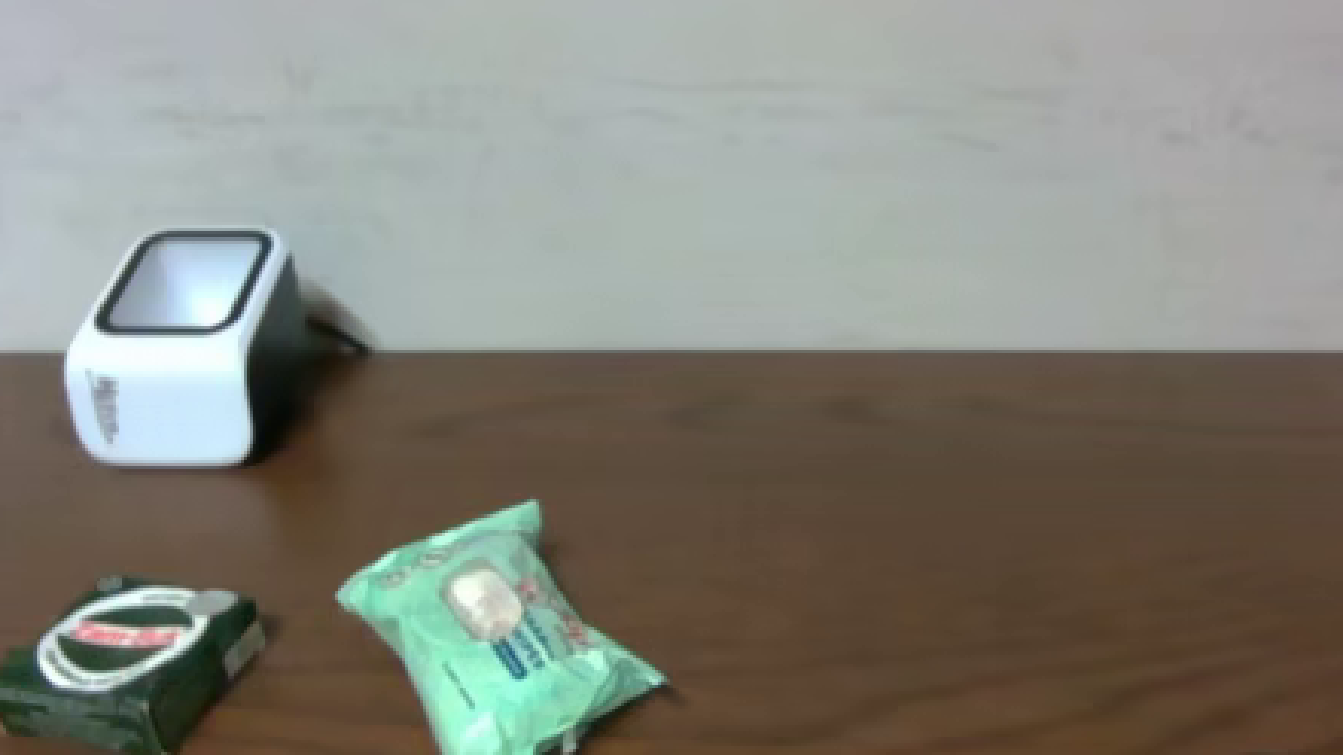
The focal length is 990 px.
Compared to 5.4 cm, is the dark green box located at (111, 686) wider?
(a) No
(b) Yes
b
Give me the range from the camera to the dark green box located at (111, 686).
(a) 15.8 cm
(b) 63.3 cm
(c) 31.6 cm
c
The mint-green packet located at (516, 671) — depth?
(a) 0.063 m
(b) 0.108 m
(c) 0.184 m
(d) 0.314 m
d
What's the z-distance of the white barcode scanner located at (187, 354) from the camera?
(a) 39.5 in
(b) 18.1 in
b
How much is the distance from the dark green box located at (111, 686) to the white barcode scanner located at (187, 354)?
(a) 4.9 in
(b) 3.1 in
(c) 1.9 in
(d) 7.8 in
d
